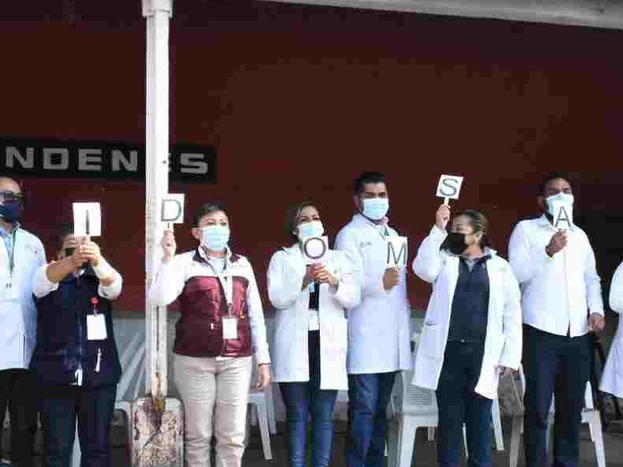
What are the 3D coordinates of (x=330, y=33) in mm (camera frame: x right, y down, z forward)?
(137, -1464, 7485)

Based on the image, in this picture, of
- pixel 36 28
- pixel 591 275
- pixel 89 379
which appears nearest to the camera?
pixel 89 379

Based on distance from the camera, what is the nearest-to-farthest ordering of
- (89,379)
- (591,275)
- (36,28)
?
(89,379) → (591,275) → (36,28)

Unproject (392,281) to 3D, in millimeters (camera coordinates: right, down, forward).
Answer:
(414, 244, 5153)

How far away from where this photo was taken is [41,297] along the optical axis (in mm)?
4664

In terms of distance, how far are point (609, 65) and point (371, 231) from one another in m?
3.66

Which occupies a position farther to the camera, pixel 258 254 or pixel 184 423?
pixel 258 254

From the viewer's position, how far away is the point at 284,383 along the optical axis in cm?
506

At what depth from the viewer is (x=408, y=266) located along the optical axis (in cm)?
762

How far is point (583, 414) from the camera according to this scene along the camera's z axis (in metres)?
5.82

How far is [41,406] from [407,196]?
375 cm

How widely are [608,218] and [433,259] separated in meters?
3.28

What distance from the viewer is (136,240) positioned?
23.2ft

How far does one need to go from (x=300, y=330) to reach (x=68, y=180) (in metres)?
2.68

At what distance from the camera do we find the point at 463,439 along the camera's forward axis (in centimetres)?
627

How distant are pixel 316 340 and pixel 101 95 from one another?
2875 millimetres

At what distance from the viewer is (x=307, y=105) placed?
24.5 ft

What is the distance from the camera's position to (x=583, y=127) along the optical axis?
26.5ft

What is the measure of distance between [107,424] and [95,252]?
87 centimetres

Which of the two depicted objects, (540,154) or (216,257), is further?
(540,154)

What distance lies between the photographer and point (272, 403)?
711cm

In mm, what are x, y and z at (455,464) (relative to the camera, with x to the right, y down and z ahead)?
(731, 1175, 5112)

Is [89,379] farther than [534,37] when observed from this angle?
No
